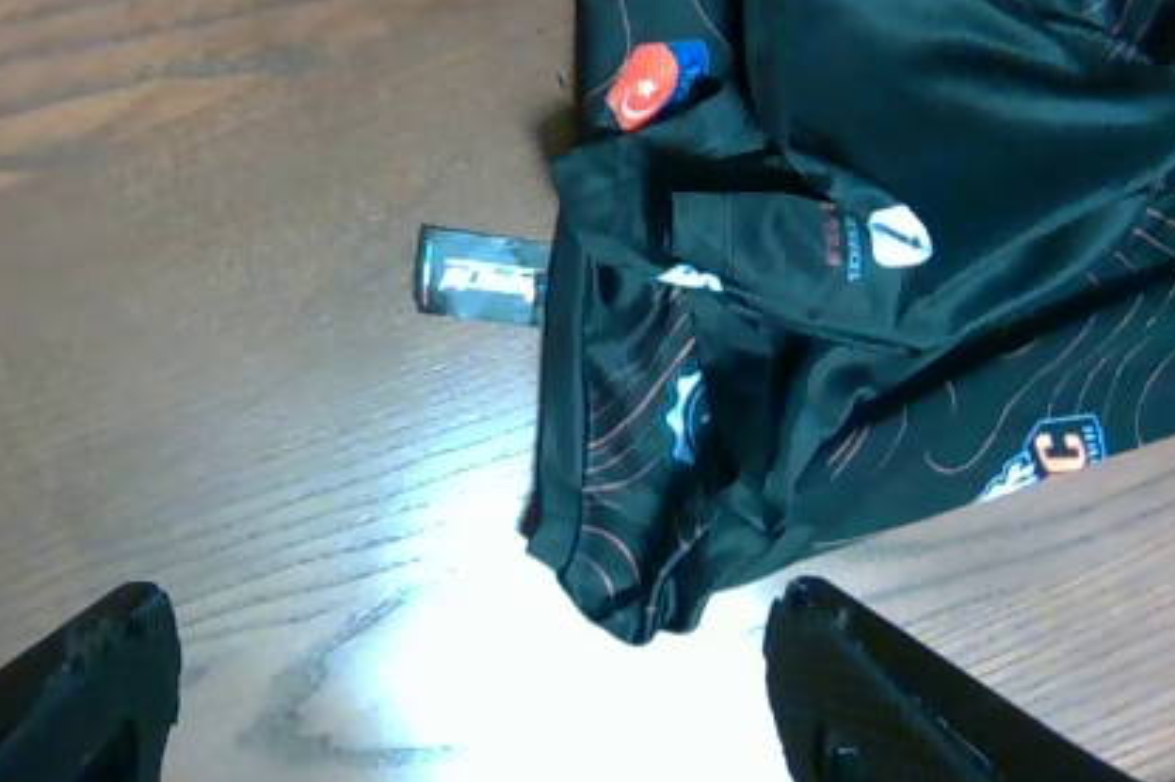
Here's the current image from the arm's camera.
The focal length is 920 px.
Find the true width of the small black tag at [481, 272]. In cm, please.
approximately 3.0 cm
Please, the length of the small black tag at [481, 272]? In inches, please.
approximately 1.8 in
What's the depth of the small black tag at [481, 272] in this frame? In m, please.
approximately 0.325 m
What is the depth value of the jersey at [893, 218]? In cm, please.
approximately 30.1 cm
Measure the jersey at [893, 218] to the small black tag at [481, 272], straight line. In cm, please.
approximately 13.9 cm
